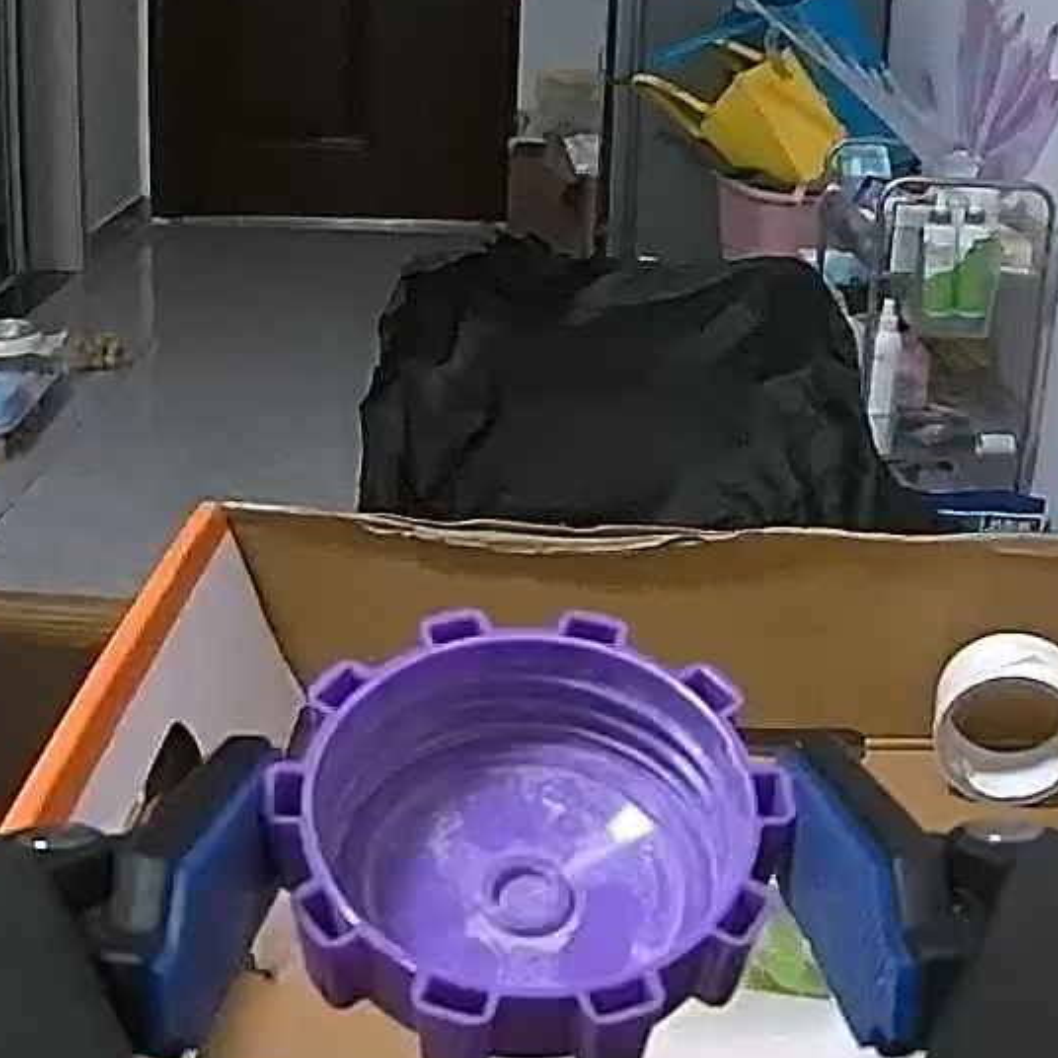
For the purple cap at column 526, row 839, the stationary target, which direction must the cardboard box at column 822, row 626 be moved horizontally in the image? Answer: left
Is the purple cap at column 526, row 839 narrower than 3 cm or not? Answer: no
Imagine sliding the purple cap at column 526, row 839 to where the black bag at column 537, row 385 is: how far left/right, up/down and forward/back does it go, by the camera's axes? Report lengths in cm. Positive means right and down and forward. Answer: (+0.2, -6.7, +129.8)
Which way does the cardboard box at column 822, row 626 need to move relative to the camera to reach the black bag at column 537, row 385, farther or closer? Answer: farther
